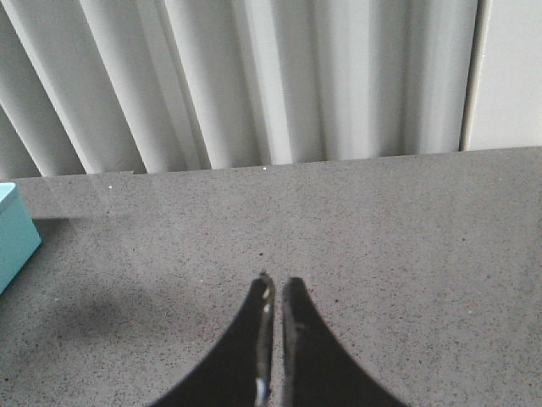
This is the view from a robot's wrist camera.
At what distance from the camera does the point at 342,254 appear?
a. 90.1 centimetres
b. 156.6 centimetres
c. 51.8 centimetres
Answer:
c. 51.8 centimetres
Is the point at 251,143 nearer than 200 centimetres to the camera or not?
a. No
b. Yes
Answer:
b. Yes
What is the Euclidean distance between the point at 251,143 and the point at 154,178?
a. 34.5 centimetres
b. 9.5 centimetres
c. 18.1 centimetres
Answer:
c. 18.1 centimetres
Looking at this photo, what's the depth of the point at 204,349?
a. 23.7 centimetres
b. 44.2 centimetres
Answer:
b. 44.2 centimetres
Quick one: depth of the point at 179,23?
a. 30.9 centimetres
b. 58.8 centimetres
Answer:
b. 58.8 centimetres
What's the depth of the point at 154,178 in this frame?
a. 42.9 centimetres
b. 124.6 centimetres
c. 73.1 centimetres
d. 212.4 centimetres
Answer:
c. 73.1 centimetres
